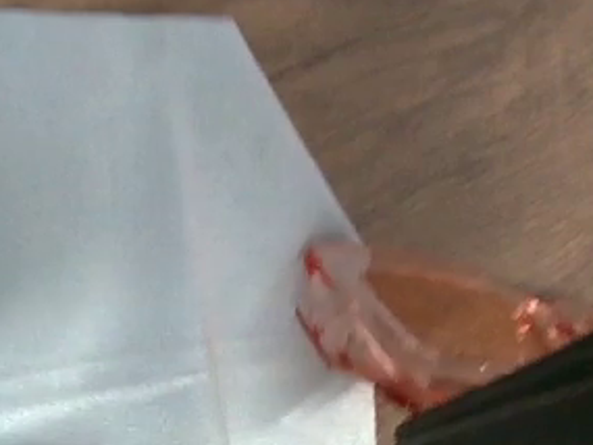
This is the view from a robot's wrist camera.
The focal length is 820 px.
Pixel (36, 315) lies at roughly 148 millimeters from the camera.
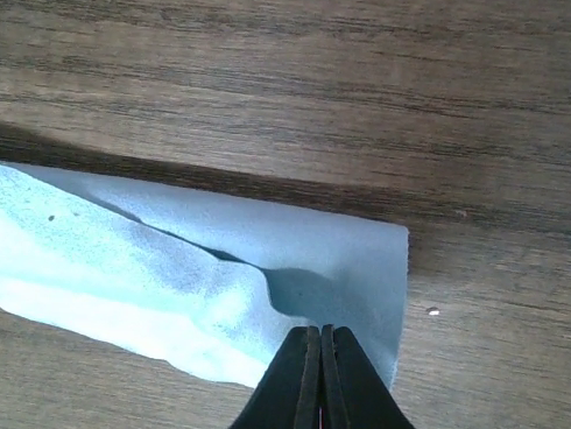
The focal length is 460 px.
Pixel (547, 401) lies at roughly 117 millimeters from the camera.
